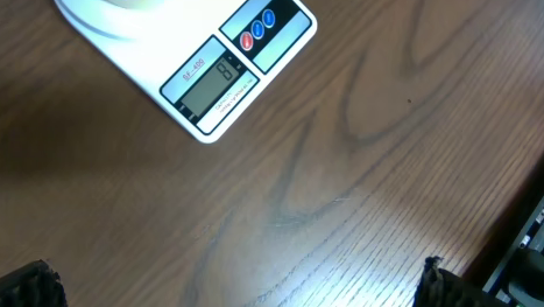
Measured from the fingertips, the LCD display @ <207, 77> is 24.2 cm away.
